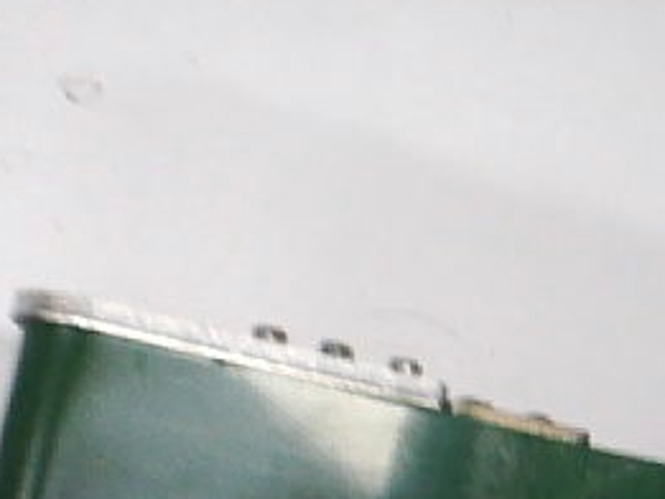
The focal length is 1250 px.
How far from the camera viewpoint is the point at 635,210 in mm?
347

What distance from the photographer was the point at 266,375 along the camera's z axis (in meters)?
0.242

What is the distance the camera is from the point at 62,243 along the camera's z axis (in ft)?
1.003

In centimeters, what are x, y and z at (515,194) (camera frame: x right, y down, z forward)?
(5.0, -1.5, 33.8)

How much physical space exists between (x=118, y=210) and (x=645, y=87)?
153 millimetres

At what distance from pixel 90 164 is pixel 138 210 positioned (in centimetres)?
1.5

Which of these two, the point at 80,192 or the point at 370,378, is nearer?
the point at 370,378

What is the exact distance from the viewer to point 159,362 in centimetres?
23.8

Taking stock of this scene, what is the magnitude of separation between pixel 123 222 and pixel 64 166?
0.061 feet

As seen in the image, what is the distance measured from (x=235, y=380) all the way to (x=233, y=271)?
75mm

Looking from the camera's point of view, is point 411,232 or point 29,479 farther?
point 411,232

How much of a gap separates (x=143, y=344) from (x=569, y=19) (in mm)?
177

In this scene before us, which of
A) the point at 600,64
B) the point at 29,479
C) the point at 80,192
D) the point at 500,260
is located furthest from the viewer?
the point at 600,64

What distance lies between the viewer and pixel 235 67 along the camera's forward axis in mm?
326

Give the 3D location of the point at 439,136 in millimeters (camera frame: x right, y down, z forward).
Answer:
(29, -30, 337)

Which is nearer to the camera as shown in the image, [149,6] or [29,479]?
[29,479]

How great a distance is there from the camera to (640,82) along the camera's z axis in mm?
357

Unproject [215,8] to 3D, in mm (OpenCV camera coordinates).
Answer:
(-29, -61, 329)

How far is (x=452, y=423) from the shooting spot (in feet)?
0.816

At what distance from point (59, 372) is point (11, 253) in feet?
0.247

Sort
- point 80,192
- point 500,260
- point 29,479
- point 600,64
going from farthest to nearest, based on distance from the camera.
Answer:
point 600,64, point 500,260, point 80,192, point 29,479

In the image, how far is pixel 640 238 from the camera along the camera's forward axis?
13.57 inches

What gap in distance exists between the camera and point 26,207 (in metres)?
0.306
